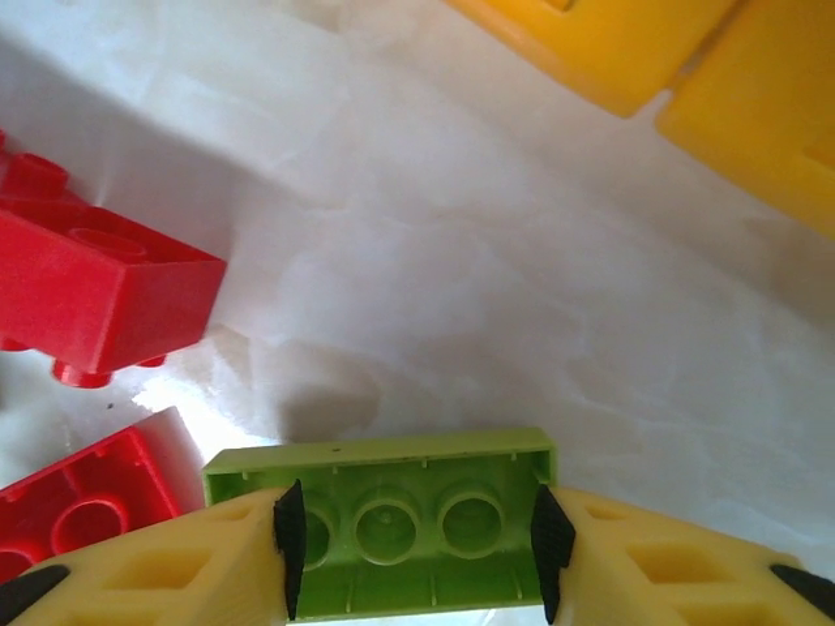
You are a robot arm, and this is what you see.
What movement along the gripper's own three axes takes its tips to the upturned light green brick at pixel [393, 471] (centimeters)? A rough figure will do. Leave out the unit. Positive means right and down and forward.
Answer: -1, 0, 1
